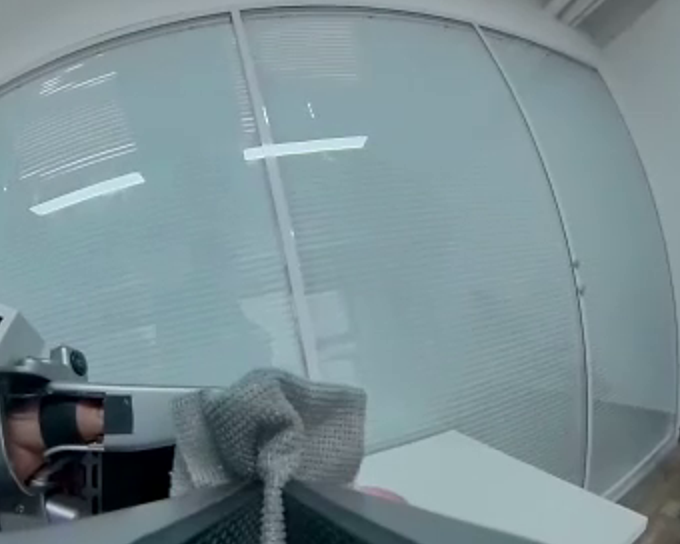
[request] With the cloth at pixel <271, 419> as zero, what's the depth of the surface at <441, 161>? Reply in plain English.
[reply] The surface at <441, 161> sits deeper in the scene than the cloth at pixel <271, 419>, by 91.2cm.
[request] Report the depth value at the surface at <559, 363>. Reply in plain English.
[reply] In this image, the depth of the surface at <559, 363> is roughly 99.7cm.
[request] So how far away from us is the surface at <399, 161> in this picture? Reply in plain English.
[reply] In this image, the depth of the surface at <399, 161> is roughly 96.9cm.
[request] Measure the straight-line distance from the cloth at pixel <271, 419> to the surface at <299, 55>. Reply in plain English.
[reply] Measured in 3D, the distance from the cloth at pixel <271, 419> to the surface at <299, 55> is 120.5cm.
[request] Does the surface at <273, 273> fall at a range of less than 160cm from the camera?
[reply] Yes
